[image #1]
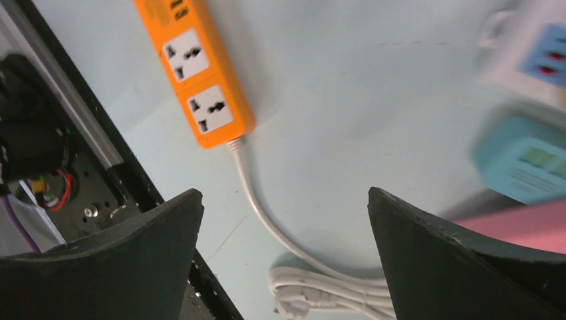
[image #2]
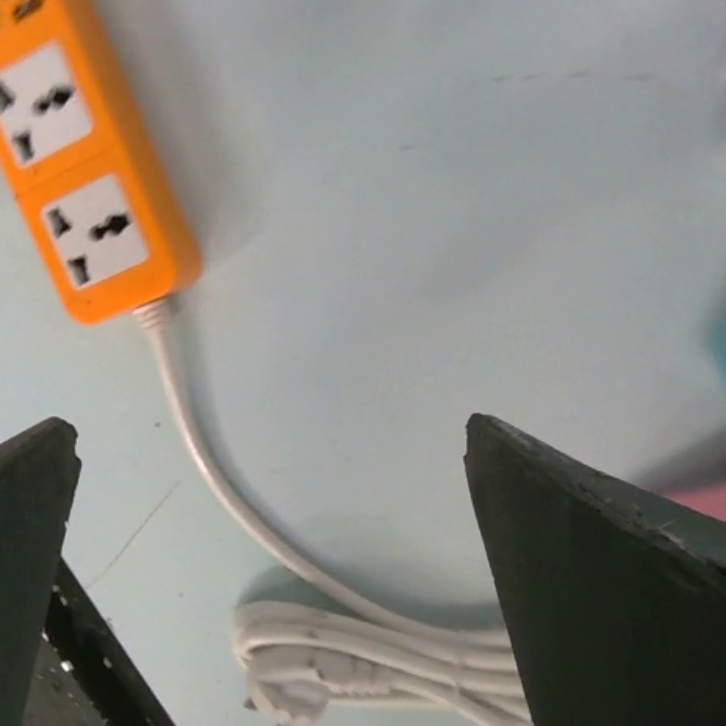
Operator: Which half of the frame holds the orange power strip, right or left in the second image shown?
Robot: Left.
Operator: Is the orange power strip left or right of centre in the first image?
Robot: Left.
